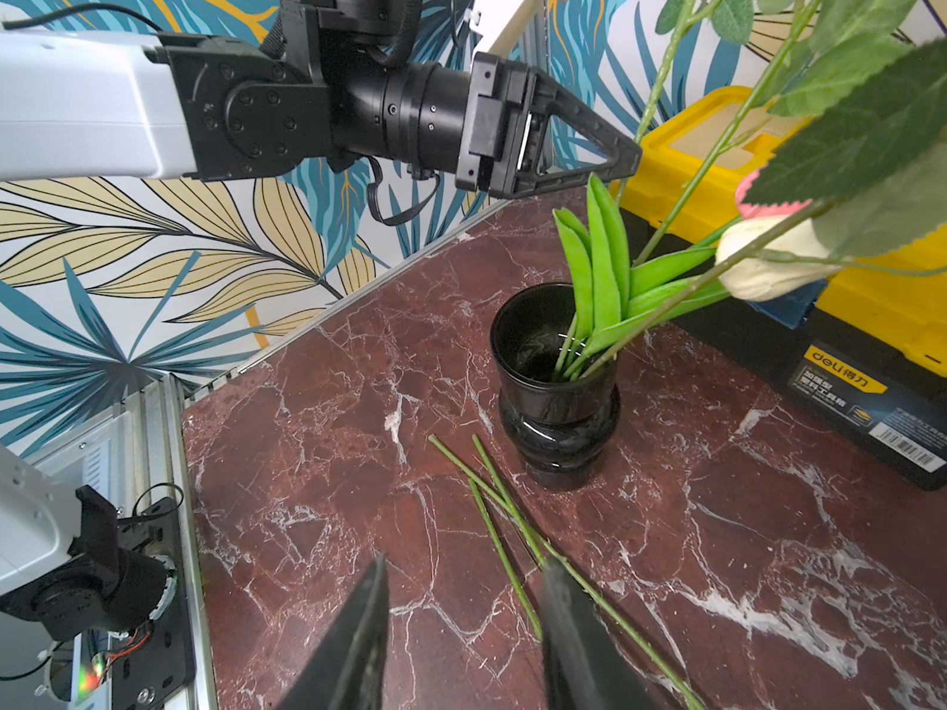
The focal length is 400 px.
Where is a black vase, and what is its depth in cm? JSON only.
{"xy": [560, 418], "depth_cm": 29.1}
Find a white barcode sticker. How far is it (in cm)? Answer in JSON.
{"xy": [883, 432], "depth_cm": 32.7}
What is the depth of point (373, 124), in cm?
25.0
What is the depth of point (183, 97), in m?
0.195
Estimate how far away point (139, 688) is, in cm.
37.0
